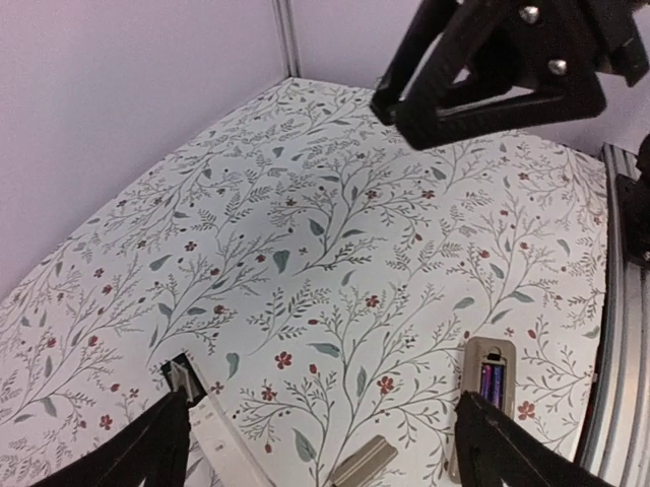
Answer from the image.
nearest to cam (point (432, 134)|point (366, 351)) ... Point (432, 134)
nearest to cam (point (308, 437)|point (214, 381)) ... Point (308, 437)
point (207, 340) distance from viewpoint ... 327 millimetres
